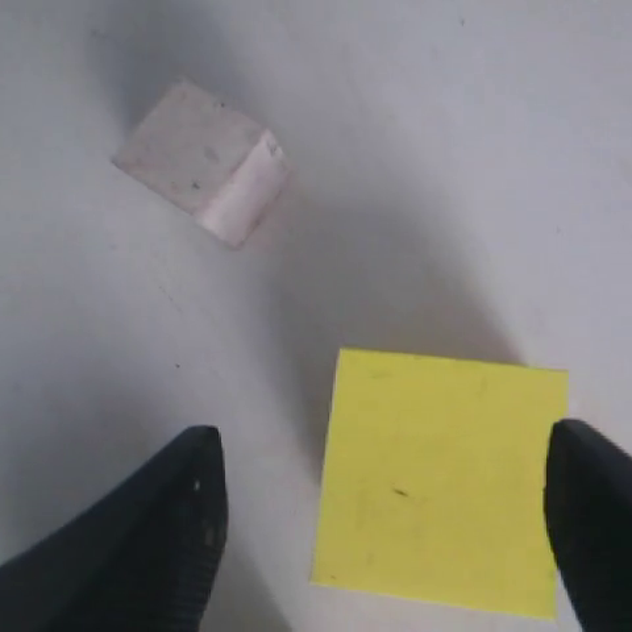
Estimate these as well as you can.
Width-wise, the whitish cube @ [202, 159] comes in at 2 in.
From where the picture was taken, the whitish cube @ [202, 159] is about 9 in away.
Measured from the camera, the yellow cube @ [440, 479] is 7 in away.
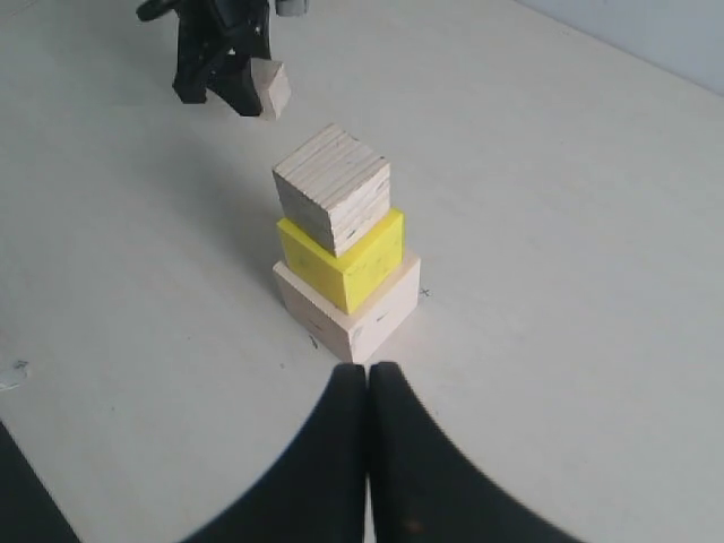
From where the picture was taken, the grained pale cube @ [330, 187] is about 13 in away.
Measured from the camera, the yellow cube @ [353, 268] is 14 in away.
